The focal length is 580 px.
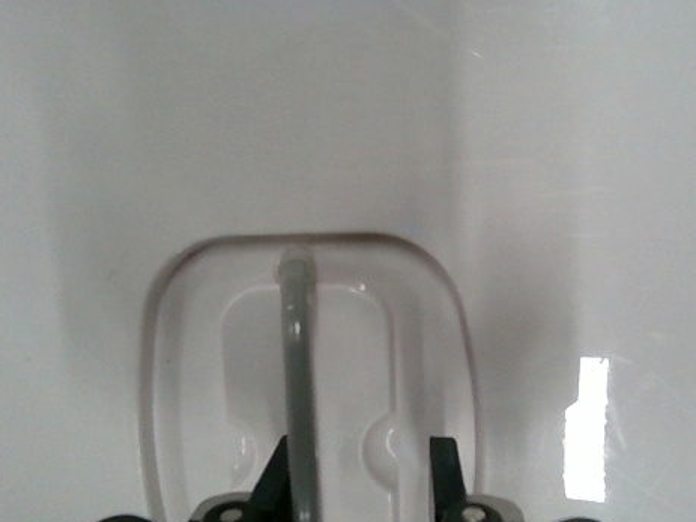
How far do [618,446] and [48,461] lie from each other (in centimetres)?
16.4

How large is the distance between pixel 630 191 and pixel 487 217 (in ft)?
0.121

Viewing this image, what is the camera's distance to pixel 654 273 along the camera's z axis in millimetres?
143

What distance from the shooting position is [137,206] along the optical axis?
16.4 cm

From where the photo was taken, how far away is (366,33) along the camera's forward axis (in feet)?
0.485

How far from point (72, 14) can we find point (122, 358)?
0.093 meters

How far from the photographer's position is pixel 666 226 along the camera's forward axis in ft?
0.464

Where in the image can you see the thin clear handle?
(298, 399)

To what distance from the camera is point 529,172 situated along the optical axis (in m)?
0.146

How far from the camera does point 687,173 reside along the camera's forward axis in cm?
13.9

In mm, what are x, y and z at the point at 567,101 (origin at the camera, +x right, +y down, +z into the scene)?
(55, -40, 142)

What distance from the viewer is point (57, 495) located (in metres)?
0.181

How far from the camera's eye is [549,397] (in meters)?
0.152

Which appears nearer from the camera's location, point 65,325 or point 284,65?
point 284,65

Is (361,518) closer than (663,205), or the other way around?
(663,205)

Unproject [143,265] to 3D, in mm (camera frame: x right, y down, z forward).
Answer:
(-56, 1, 166)

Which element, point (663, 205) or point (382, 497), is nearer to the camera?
point (663, 205)

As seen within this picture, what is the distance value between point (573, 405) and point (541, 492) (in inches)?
1.06
